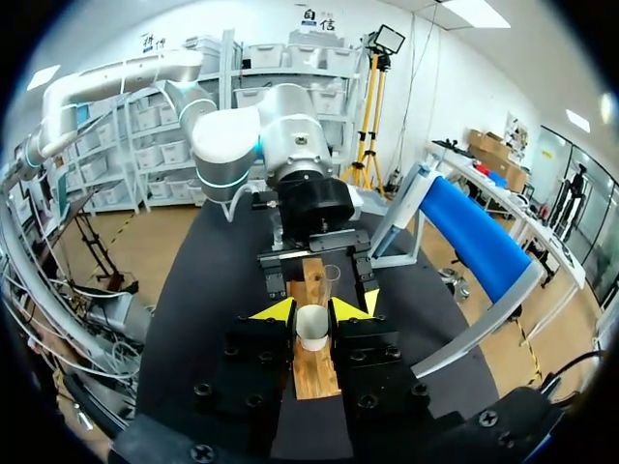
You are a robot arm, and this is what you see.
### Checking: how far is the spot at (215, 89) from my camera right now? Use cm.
Approximately 158.8 cm.

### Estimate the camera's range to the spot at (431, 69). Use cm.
Estimated at 172.8 cm.

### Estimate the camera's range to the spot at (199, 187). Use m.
It's 1.782 m away.

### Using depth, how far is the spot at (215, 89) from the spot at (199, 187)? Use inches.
Around 41.6 in, point to point.

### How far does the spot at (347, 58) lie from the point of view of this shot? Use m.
About 1.290 m.

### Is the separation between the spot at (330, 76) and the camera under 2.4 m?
yep

